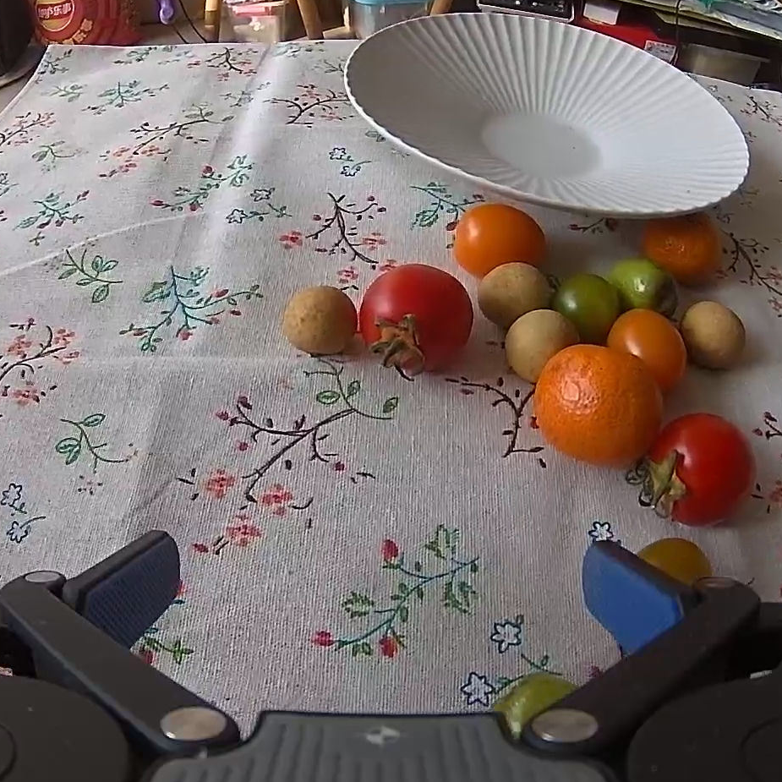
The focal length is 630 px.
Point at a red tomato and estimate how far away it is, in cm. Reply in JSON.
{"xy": [416, 312], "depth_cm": 20.5}
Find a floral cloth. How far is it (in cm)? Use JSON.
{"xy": [63, 369], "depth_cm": 22.2}
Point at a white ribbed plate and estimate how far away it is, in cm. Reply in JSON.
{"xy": [552, 113], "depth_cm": 32.8}
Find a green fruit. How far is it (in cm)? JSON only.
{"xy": [585, 297], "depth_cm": 22.3}
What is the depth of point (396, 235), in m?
0.271
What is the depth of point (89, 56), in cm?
39.3
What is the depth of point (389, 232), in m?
0.272
